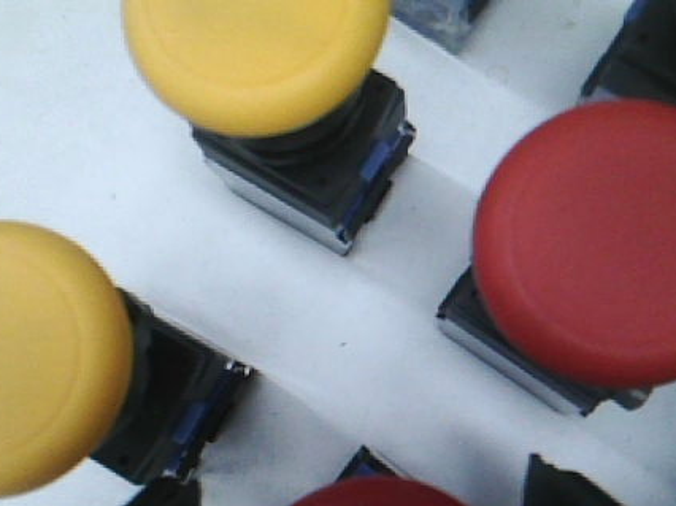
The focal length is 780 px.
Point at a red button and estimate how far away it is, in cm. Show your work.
Location: (622, 230)
Edge pixels: (623, 100), (623, 387)
Size in the image = 387 - 100 = 287 px
Real size ≈ 3.7 cm
Distance from the camera = focal length * real size / size in the image = 780 * 3.7 / 287 = 10.1 cm
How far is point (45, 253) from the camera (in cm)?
10.5
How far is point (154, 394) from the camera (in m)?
0.14
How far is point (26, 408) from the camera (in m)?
0.10
